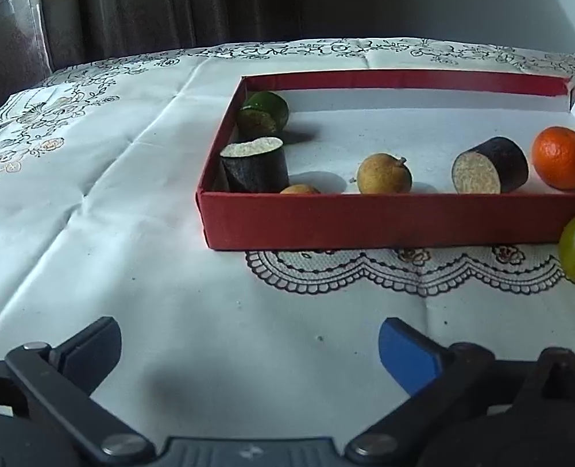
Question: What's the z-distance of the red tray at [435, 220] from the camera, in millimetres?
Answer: Approx. 195 millimetres.

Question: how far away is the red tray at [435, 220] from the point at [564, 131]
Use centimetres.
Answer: Approx. 13.5 centimetres.

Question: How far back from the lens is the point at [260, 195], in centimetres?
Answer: Approx. 19.1 centimetres.

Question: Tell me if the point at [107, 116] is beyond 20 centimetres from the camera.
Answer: Yes.

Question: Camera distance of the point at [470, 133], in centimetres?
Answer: Approx. 30.8 centimetres.

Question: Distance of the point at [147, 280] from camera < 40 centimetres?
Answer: Yes.

